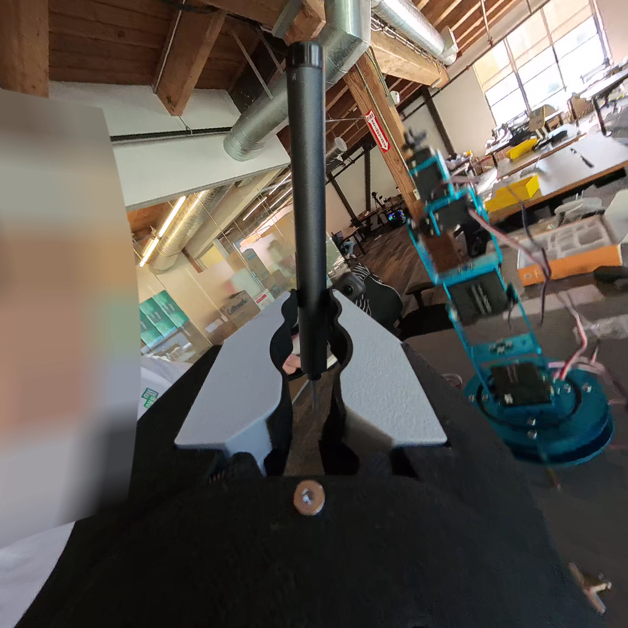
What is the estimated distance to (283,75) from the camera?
245.0 centimetres

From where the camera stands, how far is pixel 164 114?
2654 millimetres

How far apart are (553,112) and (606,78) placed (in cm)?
272.7

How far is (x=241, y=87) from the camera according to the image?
325.7cm

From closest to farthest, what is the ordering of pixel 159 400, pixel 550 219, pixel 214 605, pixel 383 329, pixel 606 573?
1. pixel 214 605
2. pixel 159 400
3. pixel 383 329
4. pixel 606 573
5. pixel 550 219

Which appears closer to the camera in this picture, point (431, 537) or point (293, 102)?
point (431, 537)

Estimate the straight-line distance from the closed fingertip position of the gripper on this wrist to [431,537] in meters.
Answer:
0.122

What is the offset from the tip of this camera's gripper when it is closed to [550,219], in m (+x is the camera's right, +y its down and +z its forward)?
(1.358, -0.530, 1.359)

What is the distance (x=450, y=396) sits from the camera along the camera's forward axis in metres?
0.075

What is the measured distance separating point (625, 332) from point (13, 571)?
71.5cm

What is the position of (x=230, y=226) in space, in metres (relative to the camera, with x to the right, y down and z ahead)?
(-1.480, -1.561, 4.685)

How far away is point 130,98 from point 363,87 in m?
2.331

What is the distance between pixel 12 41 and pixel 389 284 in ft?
14.369

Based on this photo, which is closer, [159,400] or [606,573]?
[159,400]

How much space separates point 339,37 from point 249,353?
2985 mm

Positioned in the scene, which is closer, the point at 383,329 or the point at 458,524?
the point at 458,524

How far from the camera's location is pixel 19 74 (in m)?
1.642

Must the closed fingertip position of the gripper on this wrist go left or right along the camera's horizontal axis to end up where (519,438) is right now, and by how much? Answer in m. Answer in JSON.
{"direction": "right", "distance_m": 0.198}

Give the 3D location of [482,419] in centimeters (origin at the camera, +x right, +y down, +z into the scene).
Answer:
(4.4, 2.8, 6.9)

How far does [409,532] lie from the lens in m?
0.046

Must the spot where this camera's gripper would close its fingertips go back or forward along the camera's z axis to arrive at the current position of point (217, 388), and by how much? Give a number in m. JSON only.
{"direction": "back", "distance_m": 0.076}

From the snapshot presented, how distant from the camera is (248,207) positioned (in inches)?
173.42

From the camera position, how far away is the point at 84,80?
2.197m

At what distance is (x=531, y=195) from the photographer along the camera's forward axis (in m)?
1.841

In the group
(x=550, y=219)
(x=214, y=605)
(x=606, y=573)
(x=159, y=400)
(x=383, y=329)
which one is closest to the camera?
(x=214, y=605)

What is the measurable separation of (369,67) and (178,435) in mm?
3812

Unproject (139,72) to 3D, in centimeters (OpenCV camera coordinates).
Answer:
(-161.2, -222.8, 243.4)
